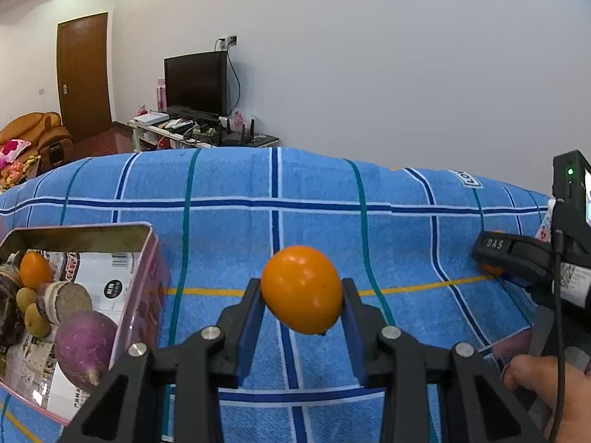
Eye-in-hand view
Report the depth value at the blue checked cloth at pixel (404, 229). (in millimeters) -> 220mm
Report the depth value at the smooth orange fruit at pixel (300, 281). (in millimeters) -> 99mm
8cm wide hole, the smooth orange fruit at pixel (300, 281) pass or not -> Yes
